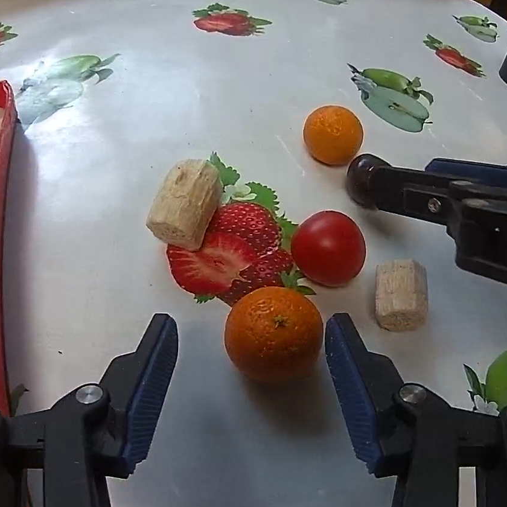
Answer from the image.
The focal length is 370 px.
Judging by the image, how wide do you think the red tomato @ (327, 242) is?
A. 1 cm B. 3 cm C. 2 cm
B
